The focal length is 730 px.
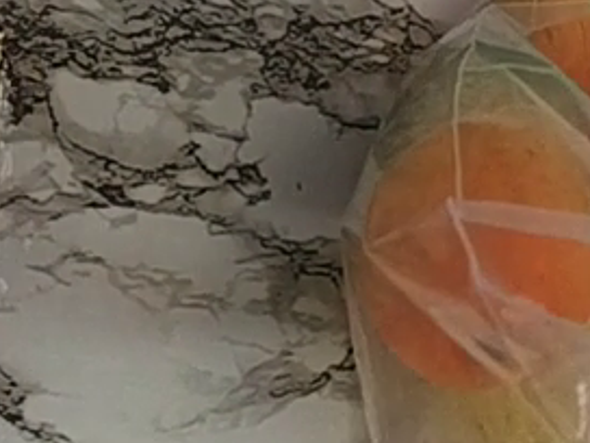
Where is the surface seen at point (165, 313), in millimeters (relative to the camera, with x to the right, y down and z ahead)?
(-34, 24, 189)

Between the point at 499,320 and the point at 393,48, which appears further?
the point at 393,48

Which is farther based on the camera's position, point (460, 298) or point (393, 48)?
point (393, 48)

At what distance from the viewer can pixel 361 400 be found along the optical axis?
22.1cm

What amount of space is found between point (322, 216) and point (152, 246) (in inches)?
2.20

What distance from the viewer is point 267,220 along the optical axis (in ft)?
0.686

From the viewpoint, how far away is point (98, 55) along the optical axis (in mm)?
184

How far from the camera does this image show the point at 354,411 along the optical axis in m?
0.219

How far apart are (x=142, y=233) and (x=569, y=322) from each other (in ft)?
0.352

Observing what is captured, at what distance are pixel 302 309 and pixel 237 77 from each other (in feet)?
0.229

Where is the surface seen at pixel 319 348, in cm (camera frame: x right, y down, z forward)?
(0.7, 3.7, 21.5)

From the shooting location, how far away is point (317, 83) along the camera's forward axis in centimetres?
22.4

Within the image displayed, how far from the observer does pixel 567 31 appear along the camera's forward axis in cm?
21.4

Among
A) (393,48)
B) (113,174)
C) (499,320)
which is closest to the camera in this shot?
(499,320)

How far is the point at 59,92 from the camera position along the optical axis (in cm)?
17.7

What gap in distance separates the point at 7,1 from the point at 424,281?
124 millimetres

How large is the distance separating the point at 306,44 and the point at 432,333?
0.104 m

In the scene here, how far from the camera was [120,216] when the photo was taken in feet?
0.604

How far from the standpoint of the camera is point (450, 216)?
0.162m

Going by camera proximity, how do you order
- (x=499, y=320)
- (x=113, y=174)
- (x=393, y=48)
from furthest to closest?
1. (x=393, y=48)
2. (x=113, y=174)
3. (x=499, y=320)

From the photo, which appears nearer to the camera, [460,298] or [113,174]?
[460,298]

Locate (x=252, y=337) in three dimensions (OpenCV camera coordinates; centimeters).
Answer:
(-1.2, 3.2, 20.3)
